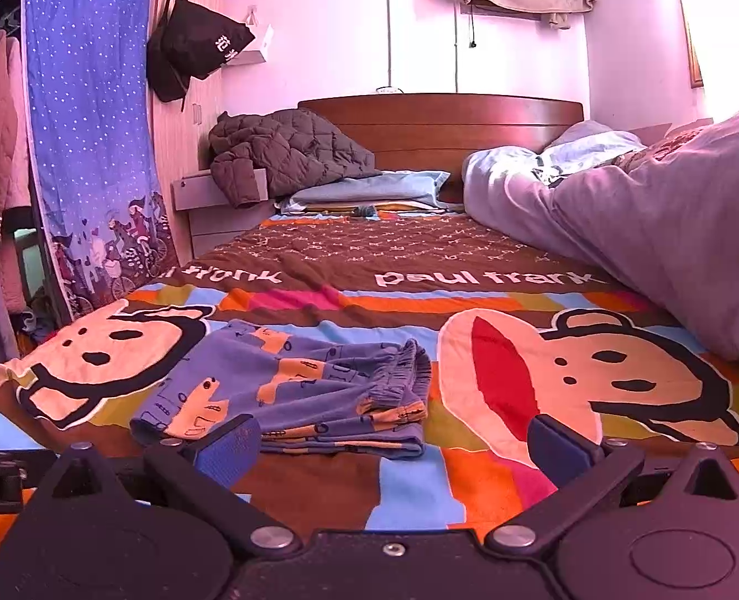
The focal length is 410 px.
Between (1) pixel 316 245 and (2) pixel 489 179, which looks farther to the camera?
(2) pixel 489 179

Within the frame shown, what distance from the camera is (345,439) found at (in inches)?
10.53

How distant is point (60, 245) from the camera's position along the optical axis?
87.2 centimetres

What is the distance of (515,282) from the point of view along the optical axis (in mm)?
683

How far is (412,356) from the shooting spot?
0.342 m

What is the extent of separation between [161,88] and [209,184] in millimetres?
472

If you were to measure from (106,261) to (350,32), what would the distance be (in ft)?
5.586

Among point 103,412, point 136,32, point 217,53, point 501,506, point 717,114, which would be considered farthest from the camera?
point 217,53

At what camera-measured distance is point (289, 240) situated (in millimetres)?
1102

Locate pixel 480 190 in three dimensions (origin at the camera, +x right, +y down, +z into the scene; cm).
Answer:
(38.6, -39.1, 139.0)

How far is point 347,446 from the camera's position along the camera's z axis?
265mm

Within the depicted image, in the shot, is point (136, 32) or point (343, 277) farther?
point (136, 32)

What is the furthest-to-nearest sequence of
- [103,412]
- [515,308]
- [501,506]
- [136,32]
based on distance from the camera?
[136,32] > [515,308] > [103,412] > [501,506]

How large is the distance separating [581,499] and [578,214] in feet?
2.585

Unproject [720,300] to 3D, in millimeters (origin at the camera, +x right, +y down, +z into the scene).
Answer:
(370, -4, 320)

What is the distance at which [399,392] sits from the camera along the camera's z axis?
291 mm

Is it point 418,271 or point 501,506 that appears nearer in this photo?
point 501,506

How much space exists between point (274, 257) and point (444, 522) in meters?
0.841

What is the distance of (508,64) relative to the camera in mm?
1876

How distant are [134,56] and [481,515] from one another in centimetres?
161.5

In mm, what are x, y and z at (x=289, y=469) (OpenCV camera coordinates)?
(-51, 106, 242)

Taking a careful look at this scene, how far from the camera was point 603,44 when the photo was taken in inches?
61.90

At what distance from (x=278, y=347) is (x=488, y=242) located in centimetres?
72.7
